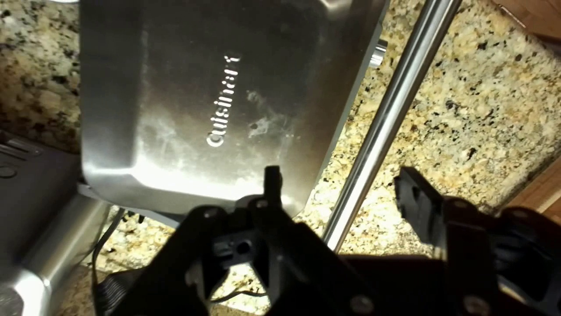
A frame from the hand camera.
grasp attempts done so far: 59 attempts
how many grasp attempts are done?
59 attempts
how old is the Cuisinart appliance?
Can't tell its age from the photo.
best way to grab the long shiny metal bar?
Close the jaws across its narrow width.
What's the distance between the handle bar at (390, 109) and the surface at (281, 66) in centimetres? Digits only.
9.1
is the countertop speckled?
Yes, it's speckled.
